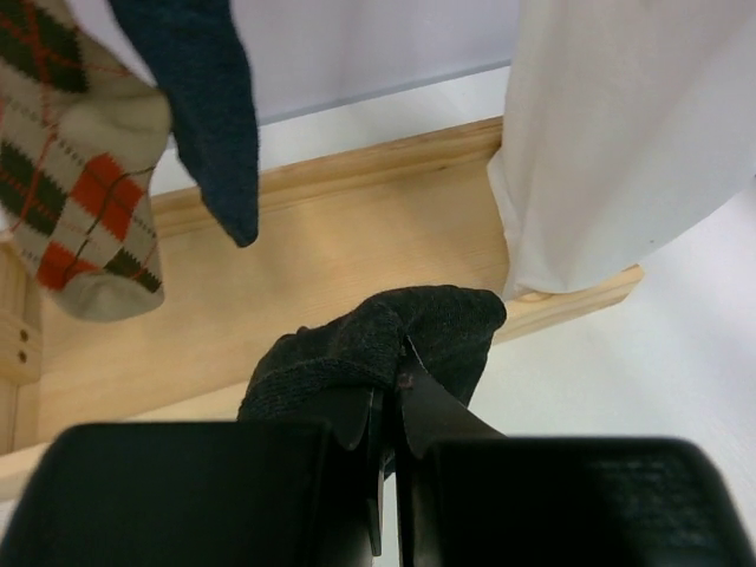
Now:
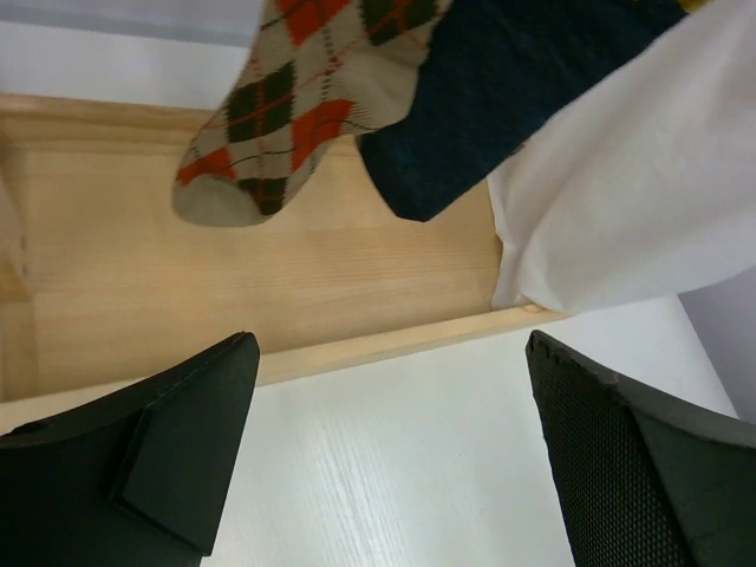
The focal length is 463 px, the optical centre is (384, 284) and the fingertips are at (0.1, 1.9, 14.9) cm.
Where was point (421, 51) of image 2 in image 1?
[129, 76]
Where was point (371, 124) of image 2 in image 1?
[141, 165]
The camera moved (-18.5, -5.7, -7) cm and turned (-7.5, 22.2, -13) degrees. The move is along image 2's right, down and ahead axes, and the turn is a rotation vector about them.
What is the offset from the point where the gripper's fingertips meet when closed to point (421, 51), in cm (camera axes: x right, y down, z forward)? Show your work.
Same point in image 1: (129, 76)
Lens distortion: small
Corrected for the turn = (129, 76) rotated by (7.5, -22.2, 13) degrees = (-134, -209)
Disparity in x = -134 − 421 = -555 px
Pixels from centre = -134 − 384 = -518 px
Depth = (focal length × move right − pixels from centre × move ahead) ÷ disparity = (463 × (-18.5) − (-518) × (-7)) ÷ (-555) = (-8565.5 − 3626) ÷ (-555) = -12191.5 ÷ (-555) = 22.0 cm
Right of the camera = (x − centre x) × depth ÷ focal length = (421 − 384) × 22.0 ÷ 463 = 1.8 cm
Down from the camera = (y − centre y) × depth ÷ focal length = (51 − 284) × 22.0 ÷ 463 = -11.1 cm
From the fingertips = (right, down, depth) − fingertips = (1.8, -11.1, 22.0) − (0.1, 1.9, 14.9) = (1.7, -13.0, 7.1) cm
Is that point where the fingertips would close? no
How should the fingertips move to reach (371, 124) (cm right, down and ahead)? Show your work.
Same point in image 1: (141, 165)
Lens distortion: small
Corrected for the turn = (141, 165) rotated by (7.5, -22.2, 13) degrees = (-130, -63)
Disparity in x = -130 − 371 = -501 px
Pixels from centre = -130 − 384 = -514 px
Depth = (focal length × move right − pixels from centre × move ahead) ÷ disparity = (463 × (-18.5) − (-514) × (-7)) ÷ (-501) = (-8565.5 − 3598) ÷ (-501) = -12163.5 ÷ (-501) = 24.3 cm
Right of the camera = (x − centre x) × depth ÷ focal length = (371 − 384) × 24.3 ÷ 463 = -0.7 cm
Down from the camera = (y − centre y) × depth ÷ focal length = (124 − 284) × 24.3 ÷ 463 = -8.4 cm
From the fingertips = (right, down, depth) − fingertips = (-0.7, -8.4, 24.3) − (0.1, 1.9, 14.9) = (-0.8, -10.3, 9.4) cm
Is that point where the fingertips would close? no
